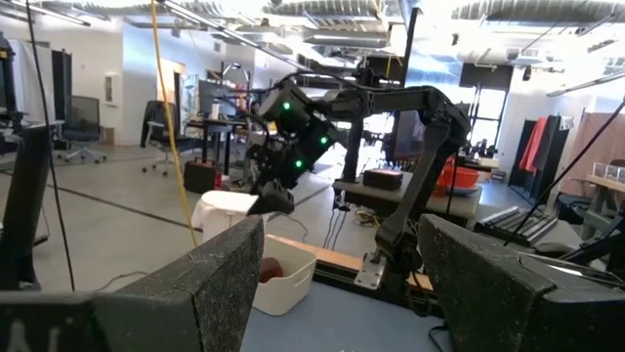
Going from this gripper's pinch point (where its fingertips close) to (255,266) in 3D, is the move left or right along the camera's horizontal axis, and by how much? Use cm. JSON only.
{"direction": "left", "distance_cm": 2.8}

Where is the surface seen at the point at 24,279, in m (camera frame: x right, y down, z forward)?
(-1.632, 0.563, 1.760)

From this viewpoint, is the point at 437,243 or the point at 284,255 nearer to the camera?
the point at 437,243

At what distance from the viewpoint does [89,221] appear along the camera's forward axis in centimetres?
280.3

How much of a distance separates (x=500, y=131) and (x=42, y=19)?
775.4 cm

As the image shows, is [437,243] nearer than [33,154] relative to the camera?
Yes

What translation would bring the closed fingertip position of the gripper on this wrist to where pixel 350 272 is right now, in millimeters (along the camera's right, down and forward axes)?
(72, 200, 632)

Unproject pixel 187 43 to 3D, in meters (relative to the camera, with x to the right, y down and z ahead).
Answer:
(-2.123, -2.260, 5.242)

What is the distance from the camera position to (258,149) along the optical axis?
521 mm

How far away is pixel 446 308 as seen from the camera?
9.0 centimetres

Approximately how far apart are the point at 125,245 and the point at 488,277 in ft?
9.387

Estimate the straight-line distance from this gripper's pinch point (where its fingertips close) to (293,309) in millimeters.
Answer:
545

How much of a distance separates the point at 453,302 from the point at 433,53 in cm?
111.0

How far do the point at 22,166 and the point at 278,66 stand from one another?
14.559ft

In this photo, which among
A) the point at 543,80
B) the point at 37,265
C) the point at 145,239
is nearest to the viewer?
the point at 37,265

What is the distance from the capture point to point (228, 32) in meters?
5.084

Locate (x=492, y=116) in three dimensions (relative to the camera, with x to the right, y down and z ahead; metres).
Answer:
(2.916, -1.019, 5.154)

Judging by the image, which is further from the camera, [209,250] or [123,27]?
[123,27]

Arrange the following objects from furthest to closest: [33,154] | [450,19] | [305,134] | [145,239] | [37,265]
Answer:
[450,19] → [145,239] → [37,265] → [33,154] → [305,134]

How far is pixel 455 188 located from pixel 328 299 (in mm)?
684

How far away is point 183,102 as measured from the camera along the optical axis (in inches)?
202.38

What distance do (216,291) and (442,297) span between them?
0.209 feet

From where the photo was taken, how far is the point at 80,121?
503.1 centimetres

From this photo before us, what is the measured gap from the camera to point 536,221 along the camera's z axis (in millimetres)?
1137

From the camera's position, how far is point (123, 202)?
3.342m

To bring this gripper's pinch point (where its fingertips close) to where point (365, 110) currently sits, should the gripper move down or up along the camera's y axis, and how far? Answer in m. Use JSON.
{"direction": "up", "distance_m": 0.135}

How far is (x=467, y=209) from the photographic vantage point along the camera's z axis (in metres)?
0.974
